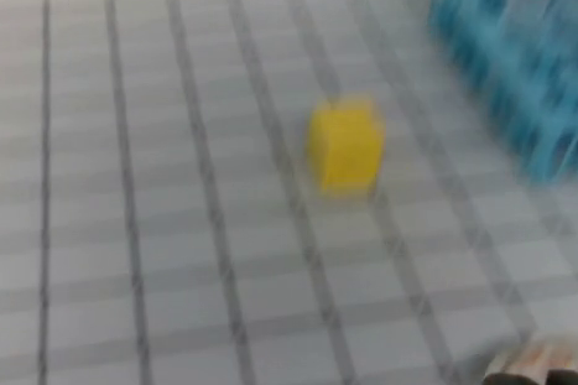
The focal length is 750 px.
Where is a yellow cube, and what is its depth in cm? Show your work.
Pixel: (344, 135)
Edges: (346, 99), (346, 192)
Span in pixels = 192 - 99 = 93 px
Actual span ≈ 5.9 cm
Distance from the camera = focal length × actual span / span in pixels = 750 × 5.9 / 93 = 47.6 cm
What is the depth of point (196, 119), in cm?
53.0
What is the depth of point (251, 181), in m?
0.486
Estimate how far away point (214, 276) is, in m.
0.429
